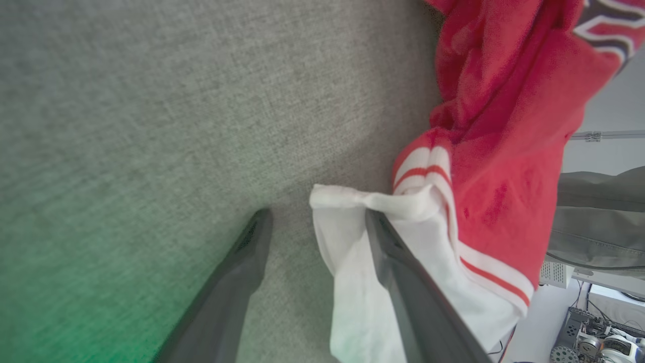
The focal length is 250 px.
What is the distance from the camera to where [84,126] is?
0.160 ft

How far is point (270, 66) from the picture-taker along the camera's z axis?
0.07 metres

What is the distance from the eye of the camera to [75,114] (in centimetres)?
4.8

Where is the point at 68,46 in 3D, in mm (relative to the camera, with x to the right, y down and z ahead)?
(-49, -24, 44)

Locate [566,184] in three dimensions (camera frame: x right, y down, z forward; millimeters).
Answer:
(648, 31, 630)

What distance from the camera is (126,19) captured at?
1.90 inches

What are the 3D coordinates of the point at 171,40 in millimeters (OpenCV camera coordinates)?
(-34, -30, 54)

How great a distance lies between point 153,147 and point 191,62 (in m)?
0.02

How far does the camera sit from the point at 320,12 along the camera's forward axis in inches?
2.78

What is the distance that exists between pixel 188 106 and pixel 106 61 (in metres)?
0.02

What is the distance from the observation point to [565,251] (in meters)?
0.54

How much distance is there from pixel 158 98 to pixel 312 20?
0.05m

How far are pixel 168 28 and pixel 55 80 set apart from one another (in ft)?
0.08

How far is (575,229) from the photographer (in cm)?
54.2

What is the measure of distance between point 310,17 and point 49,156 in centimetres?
6.9

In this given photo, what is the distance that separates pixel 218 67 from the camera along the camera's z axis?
60 millimetres

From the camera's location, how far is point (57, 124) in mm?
45
